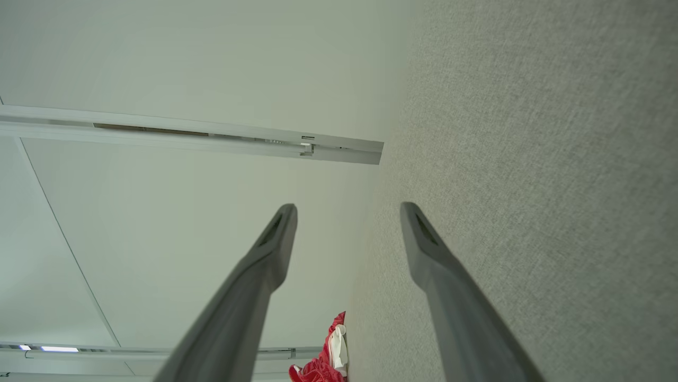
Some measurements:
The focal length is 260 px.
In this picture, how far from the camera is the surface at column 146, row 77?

Somewhere near 0.622 m.

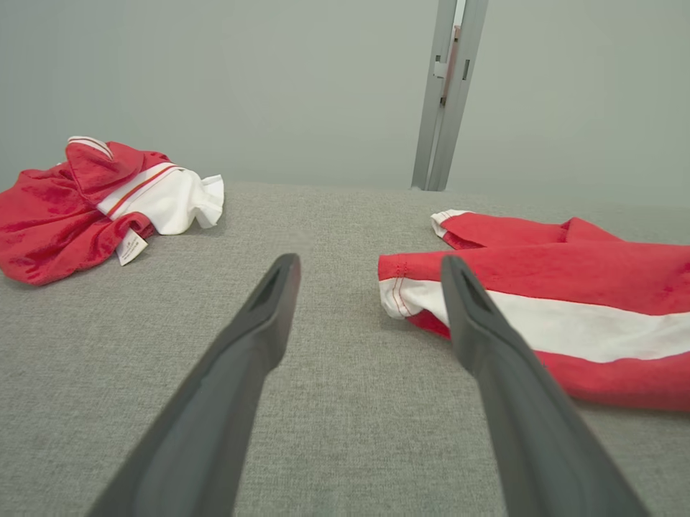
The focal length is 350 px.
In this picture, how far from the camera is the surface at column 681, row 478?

Somewhere near 0.171 m.

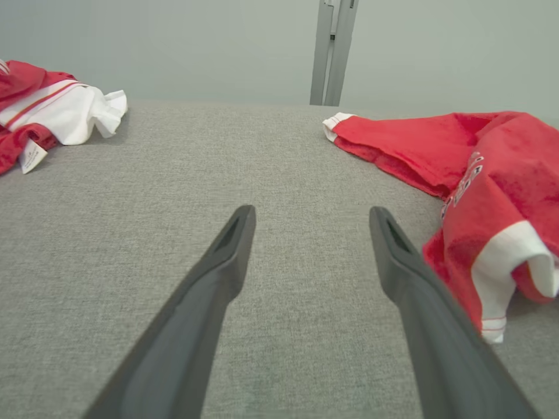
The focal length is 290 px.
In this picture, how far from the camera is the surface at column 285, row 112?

Somewhere near 0.377 m.

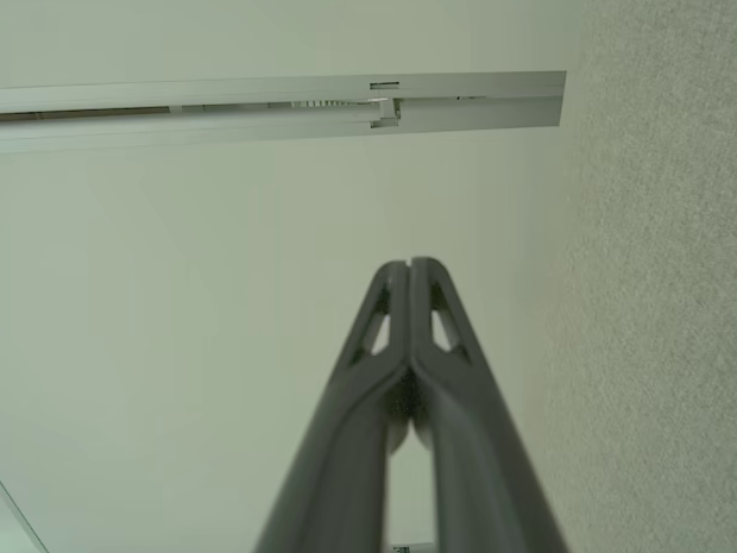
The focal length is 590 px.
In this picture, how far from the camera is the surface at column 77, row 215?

Somewhere near 0.821 m.

